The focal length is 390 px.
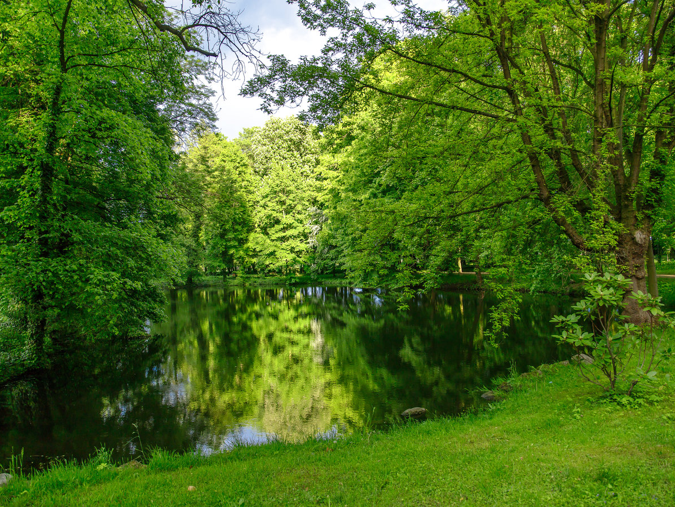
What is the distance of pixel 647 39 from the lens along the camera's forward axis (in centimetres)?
750

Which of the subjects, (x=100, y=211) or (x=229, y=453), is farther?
(x=100, y=211)

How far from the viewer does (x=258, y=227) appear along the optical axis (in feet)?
131

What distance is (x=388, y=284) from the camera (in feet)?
81.1

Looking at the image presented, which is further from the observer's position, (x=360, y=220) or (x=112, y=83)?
(x=112, y=83)

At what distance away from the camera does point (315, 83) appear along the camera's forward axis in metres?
8.38

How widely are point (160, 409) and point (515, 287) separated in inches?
332

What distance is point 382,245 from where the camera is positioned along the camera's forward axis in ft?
31.7

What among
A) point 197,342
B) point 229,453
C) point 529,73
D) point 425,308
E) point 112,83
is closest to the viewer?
point 229,453

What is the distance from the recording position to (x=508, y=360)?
11.0 m

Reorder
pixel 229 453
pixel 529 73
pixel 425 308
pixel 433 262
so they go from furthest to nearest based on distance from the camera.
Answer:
pixel 425 308 → pixel 433 262 → pixel 529 73 → pixel 229 453

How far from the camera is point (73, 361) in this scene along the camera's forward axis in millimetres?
12757

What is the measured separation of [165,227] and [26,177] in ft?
25.2

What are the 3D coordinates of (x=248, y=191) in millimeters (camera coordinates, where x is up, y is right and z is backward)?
(6442, -9281, -40595)

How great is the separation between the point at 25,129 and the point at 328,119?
6.64 m

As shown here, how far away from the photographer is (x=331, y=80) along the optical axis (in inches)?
327

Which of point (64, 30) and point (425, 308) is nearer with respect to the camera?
point (64, 30)

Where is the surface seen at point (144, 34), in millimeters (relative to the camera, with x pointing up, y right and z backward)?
(3065, -2690, -5463)

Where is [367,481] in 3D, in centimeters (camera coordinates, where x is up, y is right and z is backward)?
(-220, 29, -373)

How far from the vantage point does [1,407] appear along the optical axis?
9.15 meters

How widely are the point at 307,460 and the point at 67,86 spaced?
9.67 m

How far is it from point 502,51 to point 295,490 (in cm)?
840

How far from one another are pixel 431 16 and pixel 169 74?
5.63 meters
